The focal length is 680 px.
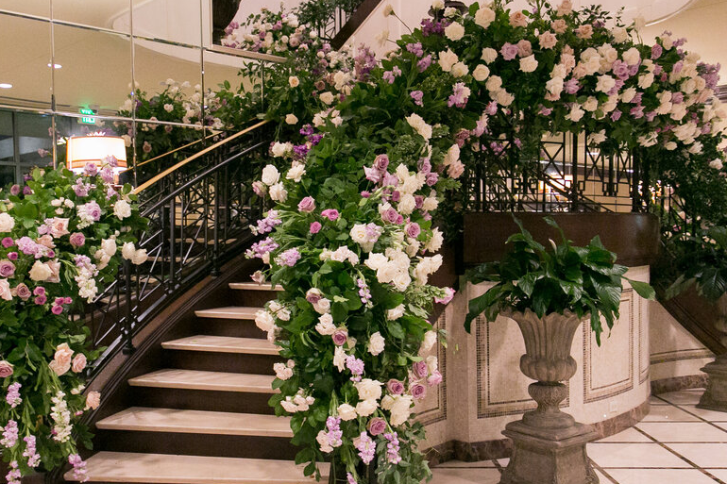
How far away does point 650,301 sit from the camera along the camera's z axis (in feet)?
21.0

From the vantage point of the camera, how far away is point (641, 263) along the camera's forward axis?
5.47 m

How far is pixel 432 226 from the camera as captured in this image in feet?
13.9

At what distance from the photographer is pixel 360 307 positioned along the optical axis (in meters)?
2.80

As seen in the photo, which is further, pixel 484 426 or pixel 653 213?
pixel 653 213

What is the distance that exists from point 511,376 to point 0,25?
414 cm

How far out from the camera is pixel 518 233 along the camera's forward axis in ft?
13.8

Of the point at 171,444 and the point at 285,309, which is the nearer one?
the point at 285,309

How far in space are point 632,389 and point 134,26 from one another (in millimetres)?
4795

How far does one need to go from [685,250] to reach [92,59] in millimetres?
5093

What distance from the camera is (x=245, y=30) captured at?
7.36 meters

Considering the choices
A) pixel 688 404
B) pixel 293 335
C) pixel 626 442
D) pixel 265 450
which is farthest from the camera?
pixel 688 404

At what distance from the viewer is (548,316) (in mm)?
3973

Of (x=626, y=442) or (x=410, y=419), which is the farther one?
(x=626, y=442)

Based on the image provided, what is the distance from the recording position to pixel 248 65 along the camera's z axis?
6.58m

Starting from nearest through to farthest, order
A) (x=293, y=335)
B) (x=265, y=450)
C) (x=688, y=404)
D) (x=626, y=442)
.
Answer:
(x=293, y=335) → (x=265, y=450) → (x=626, y=442) → (x=688, y=404)

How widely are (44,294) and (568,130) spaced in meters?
3.34

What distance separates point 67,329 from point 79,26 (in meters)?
2.70

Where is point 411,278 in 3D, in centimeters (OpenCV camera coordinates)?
(20, 16, 305)

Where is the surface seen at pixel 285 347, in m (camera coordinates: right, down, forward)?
(-0.34, 0.45, 2.89)

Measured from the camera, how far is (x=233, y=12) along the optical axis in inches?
381

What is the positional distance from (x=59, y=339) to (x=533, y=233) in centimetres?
294

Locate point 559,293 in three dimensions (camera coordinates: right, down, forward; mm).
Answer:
(1054, 285, 3828)
